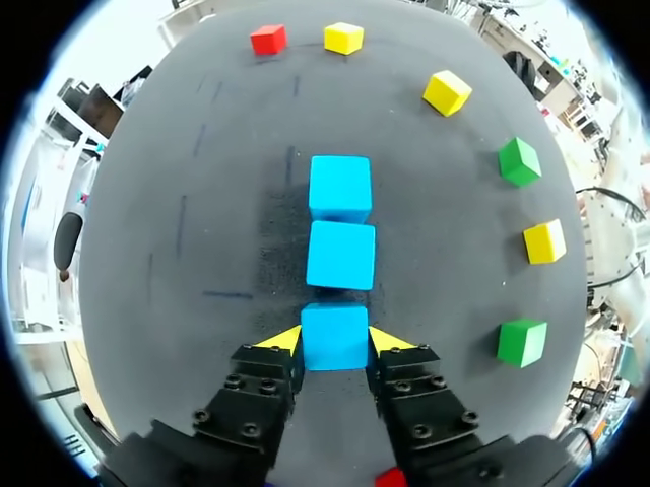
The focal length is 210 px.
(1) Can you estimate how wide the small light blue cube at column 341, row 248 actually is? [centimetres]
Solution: 3.0 cm
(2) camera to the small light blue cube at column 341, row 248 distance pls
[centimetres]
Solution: 9.6 cm
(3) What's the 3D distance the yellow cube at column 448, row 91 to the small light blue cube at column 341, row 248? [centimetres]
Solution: 15.9 cm
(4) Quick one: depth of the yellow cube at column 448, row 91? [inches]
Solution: 4.8 in
